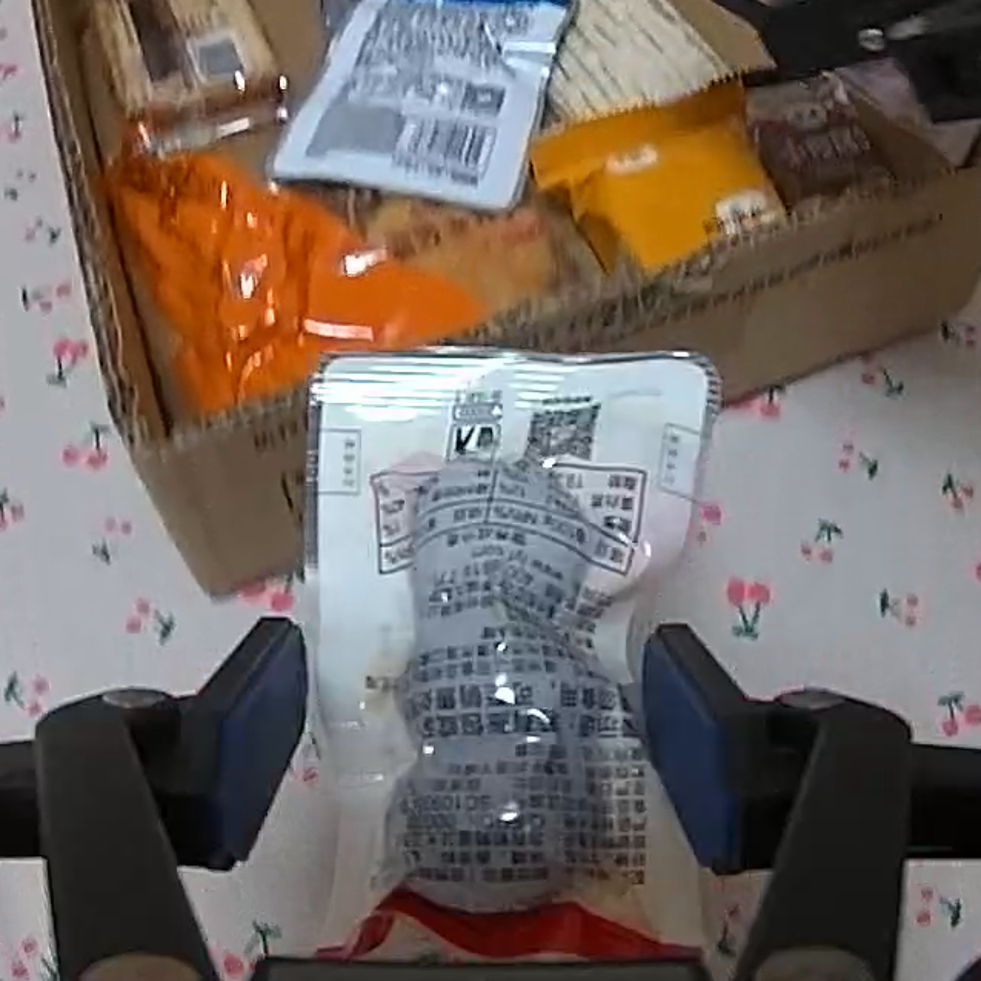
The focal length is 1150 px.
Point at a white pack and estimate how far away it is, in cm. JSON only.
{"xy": [426, 102], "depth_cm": 34.4}
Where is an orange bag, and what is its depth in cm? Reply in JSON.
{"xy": [263, 282], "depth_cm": 29.6}
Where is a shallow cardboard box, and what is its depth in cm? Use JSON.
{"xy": [854, 276], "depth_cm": 29.4}
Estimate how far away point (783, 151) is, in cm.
32.8
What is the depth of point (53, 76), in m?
0.31
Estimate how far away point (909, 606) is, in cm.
29.3
